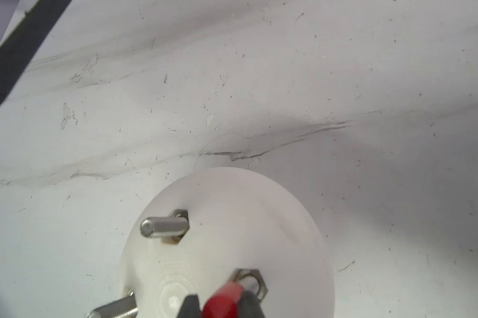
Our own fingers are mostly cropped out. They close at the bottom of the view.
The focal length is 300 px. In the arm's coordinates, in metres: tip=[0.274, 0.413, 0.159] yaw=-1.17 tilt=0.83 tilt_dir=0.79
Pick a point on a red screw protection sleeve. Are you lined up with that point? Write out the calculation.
Red screw protection sleeve: pixel (220, 317)
Where the gripper would land if lowered vertically: (218, 309)
Error right in the picture ≈ 0.004 m
Error up in the picture ≈ 0.000 m
Picture right, in the arm's axes = (cos(yaw), sin(yaw)) = (cos(-1.17), sin(-1.17)) = (0.390, -0.921)
Picture up, in the arm's axes = (-sin(yaw), cos(yaw)) = (0.921, 0.390)
Move = error right × picture right + error up × picture up = 0.004 × (0.390, -0.921) + 0.000 × (0.921, 0.390) = (0.002, -0.004) m
New position = tip + move = (0.274, 0.413) + (0.002, -0.004) = (0.276, 0.409) m
Length of the move = √(0.002² + (-0.004)²) = 0.004 m
Lined up (within 0.02 m)? 0.004 < 0.02, so yes
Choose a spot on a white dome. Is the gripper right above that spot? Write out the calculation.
White dome: pixel (280, 238)
Where the gripper would land if lowered vertically: (218, 309)
Error right in the picture ≈ 0.013 m
Error up in the picture ≈ 0.020 m
Picture right, in the arm's axes = (cos(yaw), sin(yaw)) = (cos(-1.17), sin(-1.17)) = (0.390, -0.921)
Picture up, in the arm's axes = (-sin(yaw), cos(yaw)) = (0.921, 0.390)
Move = error right × picture right + error up × picture up = 0.013 × (0.390, -0.921) + 0.020 × (0.921, 0.390) = (0.023, -0.004) m
New position = tip + move = (0.274, 0.413) + (0.023, -0.004) = (0.297, 0.409) m
Length of the move = √(0.023² + (-0.004)²) = 0.023 m
Lined up (within 0.02 m)? 0.023 ≥ 0.02, so no
